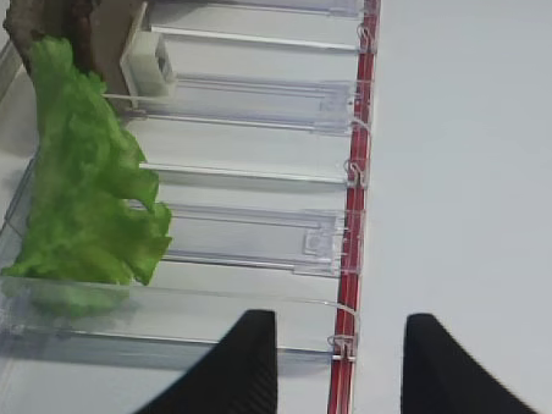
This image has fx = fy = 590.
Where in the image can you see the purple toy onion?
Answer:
I don't see the purple toy onion anywhere in the frame.
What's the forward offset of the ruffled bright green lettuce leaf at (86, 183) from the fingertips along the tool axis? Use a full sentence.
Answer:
Along the gripper's pointing direction, the ruffled bright green lettuce leaf at (86, 183) lies ahead of the fingertips by 14.1 cm.
